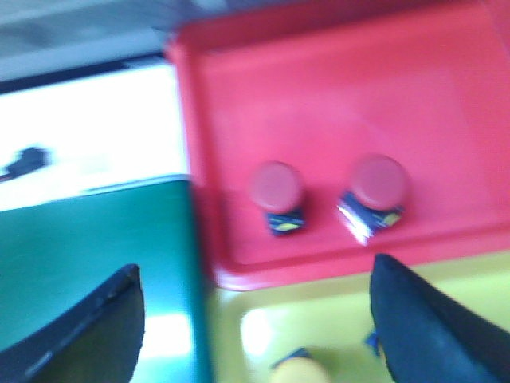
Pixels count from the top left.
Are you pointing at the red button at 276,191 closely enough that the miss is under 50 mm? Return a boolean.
True
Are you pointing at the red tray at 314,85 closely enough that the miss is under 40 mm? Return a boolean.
False
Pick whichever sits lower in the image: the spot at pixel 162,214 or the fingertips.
The fingertips
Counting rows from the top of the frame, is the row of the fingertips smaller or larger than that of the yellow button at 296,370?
Smaller
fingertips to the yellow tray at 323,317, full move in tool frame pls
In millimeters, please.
Right: 52 mm, down: 141 mm and forward: 160 mm
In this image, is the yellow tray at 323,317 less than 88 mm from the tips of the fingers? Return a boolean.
False
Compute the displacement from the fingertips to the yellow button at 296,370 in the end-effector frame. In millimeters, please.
Right: 23 mm, down: 117 mm and forward: 84 mm
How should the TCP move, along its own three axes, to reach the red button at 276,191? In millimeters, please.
Right: 13 mm, down: 30 mm and forward: 152 mm
